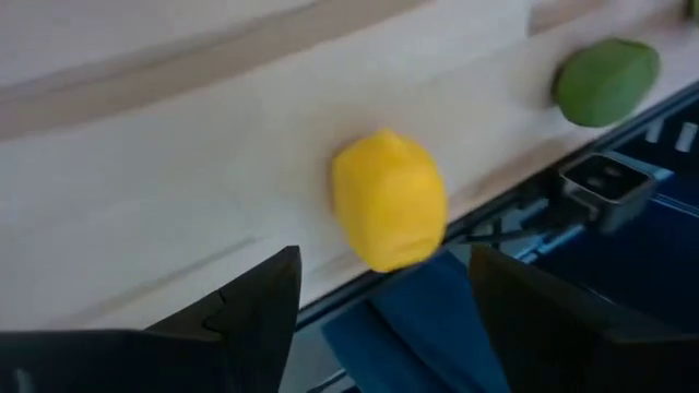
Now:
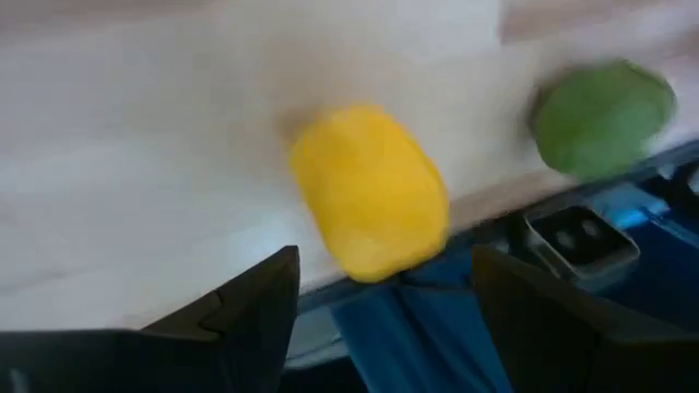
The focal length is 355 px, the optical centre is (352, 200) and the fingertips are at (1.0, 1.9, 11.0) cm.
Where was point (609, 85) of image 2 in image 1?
[608, 56]
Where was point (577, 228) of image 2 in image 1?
[601, 173]
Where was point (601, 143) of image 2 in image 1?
[610, 99]
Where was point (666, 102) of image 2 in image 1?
[653, 61]
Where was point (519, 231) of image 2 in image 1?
[556, 184]
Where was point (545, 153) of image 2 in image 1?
[567, 113]
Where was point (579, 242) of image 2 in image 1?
[606, 183]
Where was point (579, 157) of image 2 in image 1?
[595, 113]
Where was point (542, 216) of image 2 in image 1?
[572, 168]
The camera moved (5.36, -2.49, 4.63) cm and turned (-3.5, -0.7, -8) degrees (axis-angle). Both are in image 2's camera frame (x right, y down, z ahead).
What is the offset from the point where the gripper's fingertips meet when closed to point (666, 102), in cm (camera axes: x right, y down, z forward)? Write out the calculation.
Match in image 1: (653, 61)
Lens distortion: small
Without the rotation = (653, 61) rotated by (3.5, 0.7, 8) degrees = (686, 79)
Shift in y = 79 - 102 = -23 px
Pixels from centre = 79 - 200 = -121 px
Depth = (focal length * move down - pixels from centre * move ahead) / shift = (355 * (-2.49) - (-121) * 4.63) / (-23) = (-883.95 - (-560.23)) / (-23) = -323.72 / (-23) = 14.1 cm
Right of the camera: about 12.7 cm
Down from the camera: about -4.0 cm
From the fingertips = (right, down, depth) - fingertips = (12.7, -4.0, 14.1) - (1.0, 1.9, 11.0) = (11.7, -5.9, 3.1) cm
Would closing now pinch that exact spot? no
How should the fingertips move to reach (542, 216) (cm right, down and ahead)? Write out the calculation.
Match in image 1: (572, 168)
Lens distortion: small
Without the rotation = (572, 168) rotated by (3.5, 0.7, 8) degrees = (583, 177)
Shift in x = 583 - 542 = 41 px
Pixels from centre = 583 - 352 = 231 px
Depth = (focal length * move right - pixels from centre * move ahead) / shift = (355 * 5.36 - 231 * 4.63) / 41 = (1902.8 - 1069.53) / 41 = 833.27 / 41 = 20.3 cm
Right of the camera = (x - centre x) * depth / focal length = (542 - 352) * 20.3 / 355 = 10.9 cm
Down from the camera = (y - centre y) * depth / focal length = (216 - 200) * 20.3 / 355 = 0.9 cm
From the fingertips = (right, down, depth) - fingertips = (10.9, 0.9, 20.3) - (1.0, 1.9, 11.0) = (9.9, -1.0, 9.3) cm
Would closing now pinch that exact spot? no
